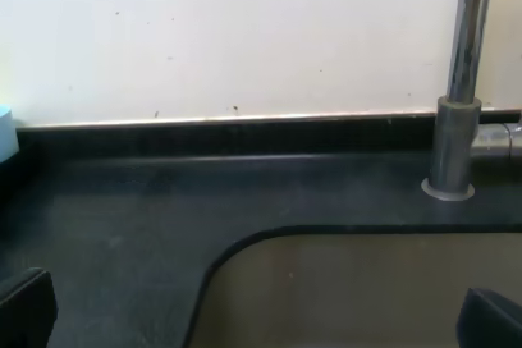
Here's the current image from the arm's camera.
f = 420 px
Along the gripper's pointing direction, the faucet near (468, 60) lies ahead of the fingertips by 28 cm.
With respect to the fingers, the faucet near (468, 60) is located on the right.
